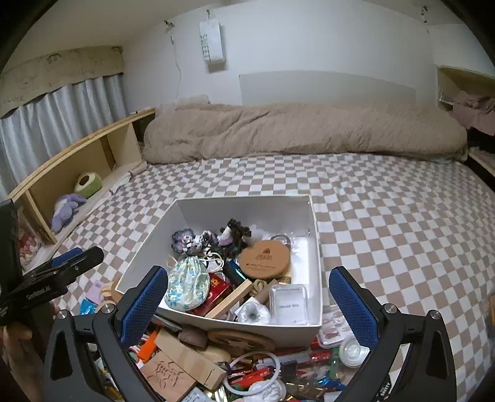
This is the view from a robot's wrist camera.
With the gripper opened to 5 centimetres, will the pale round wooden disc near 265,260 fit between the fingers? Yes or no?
no

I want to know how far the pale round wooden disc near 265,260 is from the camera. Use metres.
0.339 metres

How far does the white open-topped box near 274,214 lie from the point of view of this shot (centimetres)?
40.2 centimetres

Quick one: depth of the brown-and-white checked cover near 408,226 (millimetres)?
379 millimetres

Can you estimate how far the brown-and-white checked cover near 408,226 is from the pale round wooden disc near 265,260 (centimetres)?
40.1 centimetres

